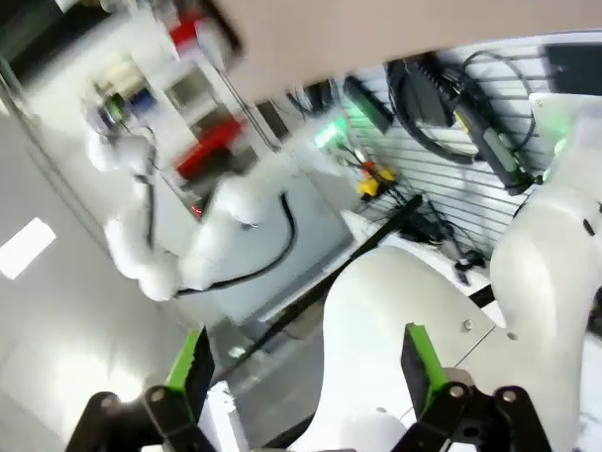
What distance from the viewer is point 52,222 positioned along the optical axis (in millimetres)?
3253

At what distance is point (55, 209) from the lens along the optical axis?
3514mm

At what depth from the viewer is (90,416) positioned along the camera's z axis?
0.253 feet

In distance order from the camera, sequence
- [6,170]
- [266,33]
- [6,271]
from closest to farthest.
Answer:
[266,33], [6,271], [6,170]

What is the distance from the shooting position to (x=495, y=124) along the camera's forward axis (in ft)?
1.59

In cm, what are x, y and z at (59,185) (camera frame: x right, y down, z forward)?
(-314.5, -53.9, 392.1)

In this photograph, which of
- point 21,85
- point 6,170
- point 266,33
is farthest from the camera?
point 21,85

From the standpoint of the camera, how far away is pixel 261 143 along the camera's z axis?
4.75 meters

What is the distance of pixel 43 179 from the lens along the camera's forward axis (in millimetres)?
3683

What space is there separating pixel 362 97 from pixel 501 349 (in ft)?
2.16

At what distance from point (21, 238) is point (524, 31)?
3.50 m

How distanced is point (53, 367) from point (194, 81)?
376.9 cm

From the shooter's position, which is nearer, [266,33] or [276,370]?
[266,33]

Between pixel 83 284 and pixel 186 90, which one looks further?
pixel 186 90

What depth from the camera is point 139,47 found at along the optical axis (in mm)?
3932

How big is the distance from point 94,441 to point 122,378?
297.7cm

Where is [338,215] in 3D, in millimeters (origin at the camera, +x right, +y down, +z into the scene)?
(512, -144, 4916)

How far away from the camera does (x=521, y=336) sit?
227mm

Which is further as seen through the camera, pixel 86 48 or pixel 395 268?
pixel 86 48

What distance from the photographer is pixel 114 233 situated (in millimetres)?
867

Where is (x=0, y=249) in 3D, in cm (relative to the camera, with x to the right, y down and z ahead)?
(-236.2, 16.9, 210.1)

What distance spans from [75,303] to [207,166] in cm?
252.3

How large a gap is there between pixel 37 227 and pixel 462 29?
3.81 metres
